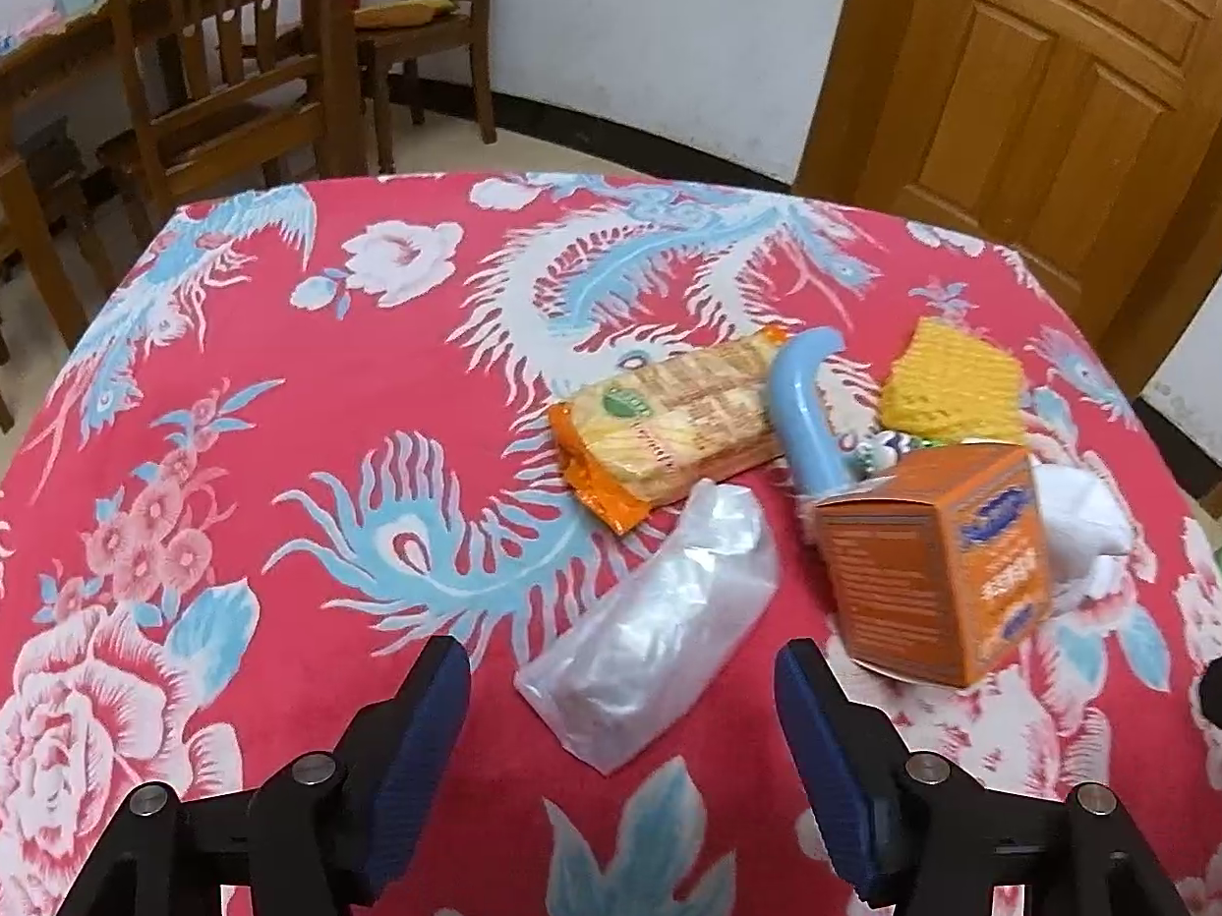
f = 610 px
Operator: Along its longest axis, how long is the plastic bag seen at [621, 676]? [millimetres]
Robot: Approximately 72 millimetres
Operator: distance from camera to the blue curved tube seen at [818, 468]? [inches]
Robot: Approximately 6.7 inches
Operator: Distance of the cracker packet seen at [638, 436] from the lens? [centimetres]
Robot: Approximately 17.3 centimetres
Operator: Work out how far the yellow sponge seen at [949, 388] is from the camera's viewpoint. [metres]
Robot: Approximately 0.217 metres
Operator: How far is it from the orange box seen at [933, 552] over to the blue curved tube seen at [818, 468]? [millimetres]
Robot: Approximately 53 millimetres
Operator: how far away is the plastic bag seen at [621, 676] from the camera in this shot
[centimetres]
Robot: Approximately 12.2 centimetres
